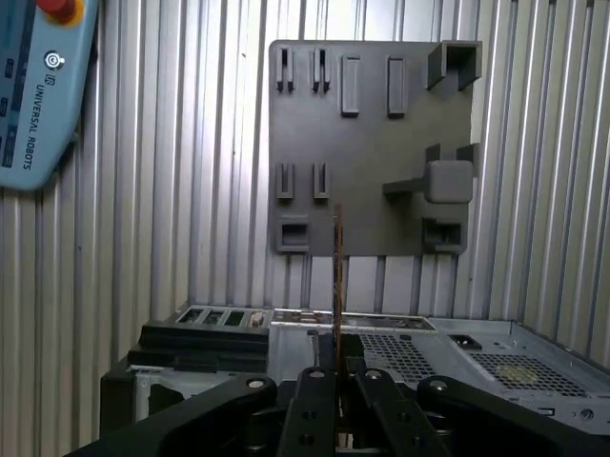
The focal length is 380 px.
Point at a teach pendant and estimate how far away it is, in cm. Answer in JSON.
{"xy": [39, 87], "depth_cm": 34.1}
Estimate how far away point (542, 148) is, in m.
0.394
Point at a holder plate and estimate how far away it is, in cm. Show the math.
Position in the image: (372, 142)
Edges: (374, 42), (374, 255)
Size in pixels = 255 − 42 = 213 px
Physical size ≈ 21.4 cm
Depth = focal length × physical size ÷ size in pixels = 380 × 21.4 ÷ 213 = 38.2 cm
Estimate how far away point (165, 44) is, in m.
0.374
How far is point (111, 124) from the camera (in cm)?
37.7
